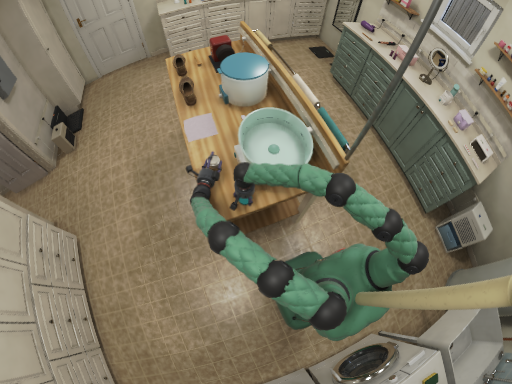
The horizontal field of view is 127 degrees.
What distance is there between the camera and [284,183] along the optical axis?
0.70m

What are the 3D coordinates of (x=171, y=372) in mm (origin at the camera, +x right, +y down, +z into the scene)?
(-676, 1444, 1358)

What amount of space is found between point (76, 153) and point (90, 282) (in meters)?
1.52

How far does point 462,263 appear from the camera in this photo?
1718mm

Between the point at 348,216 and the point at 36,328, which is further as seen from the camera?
the point at 348,216

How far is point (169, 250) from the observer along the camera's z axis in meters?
1.77

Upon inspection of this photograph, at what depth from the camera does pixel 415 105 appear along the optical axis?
1584 millimetres

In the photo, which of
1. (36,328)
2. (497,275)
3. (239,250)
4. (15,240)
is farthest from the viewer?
(497,275)

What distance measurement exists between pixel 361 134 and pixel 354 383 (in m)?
1.30

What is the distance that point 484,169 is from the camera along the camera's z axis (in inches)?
47.48

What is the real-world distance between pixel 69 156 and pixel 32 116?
2.372 ft

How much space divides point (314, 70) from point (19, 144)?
366.5cm

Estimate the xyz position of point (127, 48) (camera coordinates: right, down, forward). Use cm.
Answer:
(-186.5, -208.3, 252.4)

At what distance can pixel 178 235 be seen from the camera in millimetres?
1820

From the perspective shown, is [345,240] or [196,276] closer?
[196,276]

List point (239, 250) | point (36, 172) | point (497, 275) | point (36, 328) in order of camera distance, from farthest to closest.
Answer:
point (36, 172) > point (497, 275) > point (36, 328) > point (239, 250)

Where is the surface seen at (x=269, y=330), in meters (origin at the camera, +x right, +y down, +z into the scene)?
(0.103, 1.060, 1.542)

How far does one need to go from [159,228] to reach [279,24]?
3025 mm

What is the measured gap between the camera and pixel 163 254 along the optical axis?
1.75 metres

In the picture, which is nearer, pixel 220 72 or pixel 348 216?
pixel 220 72

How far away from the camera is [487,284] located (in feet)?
0.73

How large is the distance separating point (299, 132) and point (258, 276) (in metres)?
0.80

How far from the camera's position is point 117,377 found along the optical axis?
127.4 centimetres
